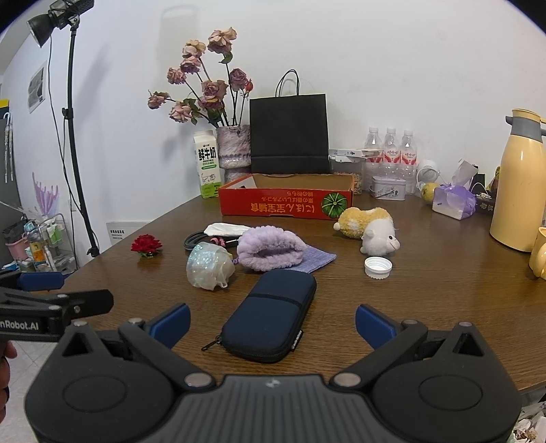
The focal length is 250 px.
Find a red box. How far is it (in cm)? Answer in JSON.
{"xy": [300, 196], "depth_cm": 57.0}
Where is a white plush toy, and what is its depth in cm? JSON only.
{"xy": [379, 240], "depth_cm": 38.2}
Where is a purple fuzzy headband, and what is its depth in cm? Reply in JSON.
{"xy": [266, 248], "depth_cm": 36.7}
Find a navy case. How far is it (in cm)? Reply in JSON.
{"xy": [262, 330], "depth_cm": 23.8}
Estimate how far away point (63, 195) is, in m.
1.302
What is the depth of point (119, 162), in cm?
108.7
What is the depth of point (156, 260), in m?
0.439
